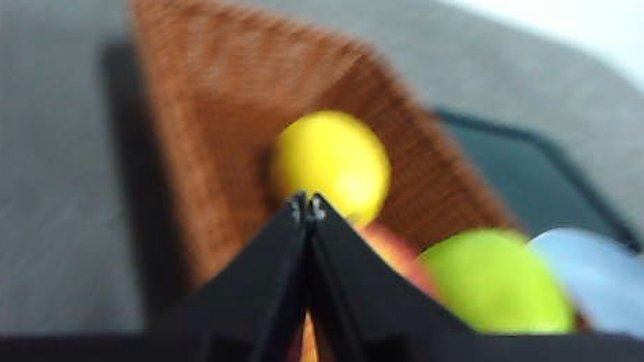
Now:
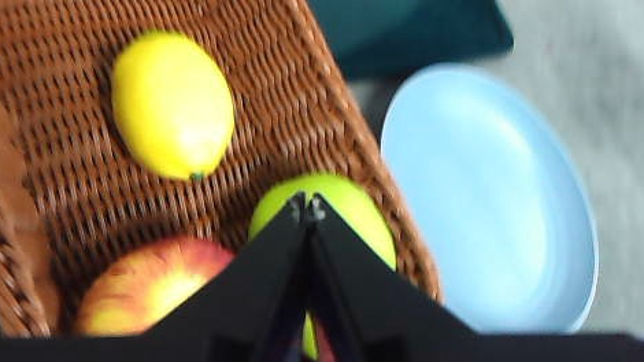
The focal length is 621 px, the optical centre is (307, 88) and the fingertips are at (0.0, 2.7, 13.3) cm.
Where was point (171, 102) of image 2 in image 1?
[332, 153]
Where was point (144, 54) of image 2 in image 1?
[307, 124]
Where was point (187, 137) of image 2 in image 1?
[345, 182]
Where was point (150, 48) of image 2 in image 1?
[311, 122]
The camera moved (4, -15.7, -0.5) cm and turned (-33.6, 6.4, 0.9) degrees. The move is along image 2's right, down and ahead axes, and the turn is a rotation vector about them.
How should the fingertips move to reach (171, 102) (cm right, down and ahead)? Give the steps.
Match in image 1: (332, 153)
Lens distortion: small
Corrected for the turn = (332, 153) rotated by (33.6, -6.4, -0.9) degrees = (257, -238)
Parallax in y = -238 - 102 = -340 px
Pixels from centre = -238 - 88 = -326 px
Depth = (focal length * move down - pixels from centre * move ahead) / parallax = (621 * (-15.7) - (-326) * (-0.5)) / (-340) = (-9749.7 - 163) / (-340) = -9912.7 / (-340) = 29.2 cm
Right of the camera = (x - centre x) * depth / focal length = (171 - 307) * 29.2 / 621 = -6.4 cm
Down from the camera = (y - centre y) * depth / focal length = (102 - 88) * 29.2 / 621 = 0.7 cm
Offset = (right, down, depth) - fingertips = (-6.4, 0.7, 29.2) - (0.0, 2.7, 13.3) = (-6.4, -2.0, 15.9) cm
Would the fingertips close on that exact spot? no
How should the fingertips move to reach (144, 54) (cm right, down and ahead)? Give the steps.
Match in image 1: (307, 124)
Lens distortion: small
Corrected for the turn = (307, 124) rotated by (33.6, -6.4, -0.9) degrees = (227, -276)
Parallax in y = -276 - 54 = -330 px
Pixels from centre = -276 - 88 = -364 px
Depth = (focal length * move down - pixels from centre * move ahead) / parallax = (621 * (-15.7) - (-364) * (-0.5)) / (-330) = (-9749.7 - 182) / (-330) = -9931.7 / (-330) = 30.1 cm
Right of the camera = (x - centre x) * depth / focal length = (144 - 307) * 30.1 / 621 = -7.9 cm
Down from the camera = (y - centre y) * depth / focal length = (54 - 88) * 30.1 / 621 = -1.6 cm
Offset = (right, down, depth) - fingertips = (-7.9, -1.6, 30.1) - (0.0, 2.7, 13.3) = (-7.9, -4.3, 16.8) cm
Would the fingertips close on that exact spot? no
